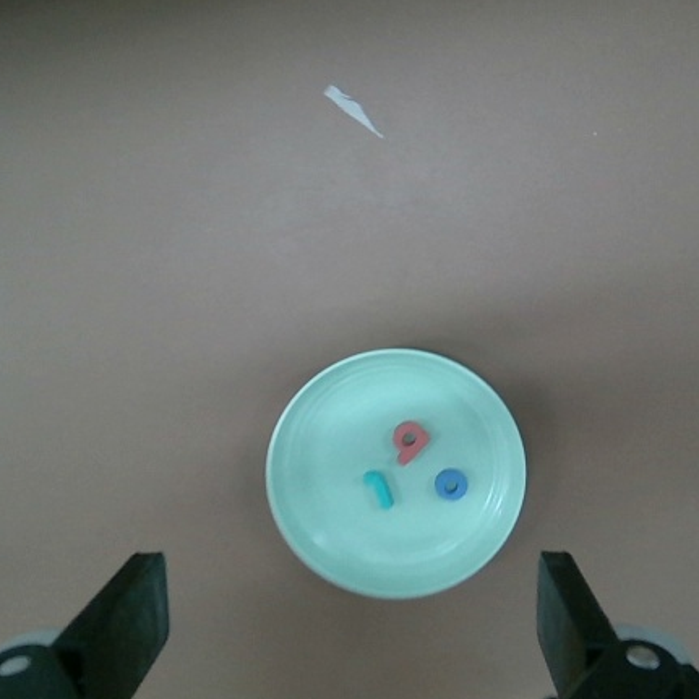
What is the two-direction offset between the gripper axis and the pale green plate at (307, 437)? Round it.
The gripper should go 6cm to the left and 5cm down.

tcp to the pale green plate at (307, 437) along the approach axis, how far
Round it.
It's 32cm.

